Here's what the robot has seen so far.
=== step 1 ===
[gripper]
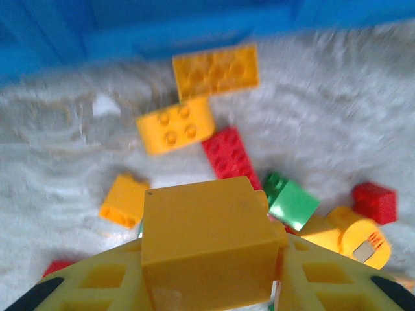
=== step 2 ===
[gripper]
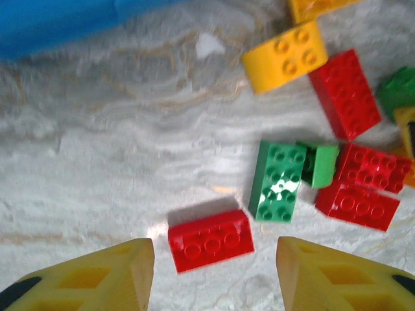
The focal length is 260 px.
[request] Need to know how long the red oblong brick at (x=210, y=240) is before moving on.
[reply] 6.3cm
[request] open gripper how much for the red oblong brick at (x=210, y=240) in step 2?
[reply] 3.6cm
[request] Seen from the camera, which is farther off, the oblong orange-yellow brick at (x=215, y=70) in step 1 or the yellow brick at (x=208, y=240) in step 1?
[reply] the oblong orange-yellow brick
